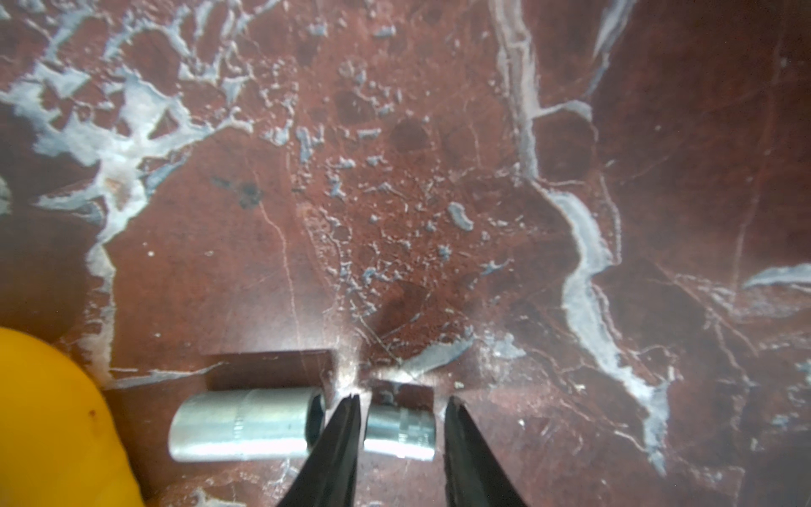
lateral and vertical TCP move to the longer silver socket located at column 241, row 428 = Left: 2.0 inches, then down: 0.1 inches
fingertips to the short silver metal socket located at column 398, row 432 = 0.2 inches
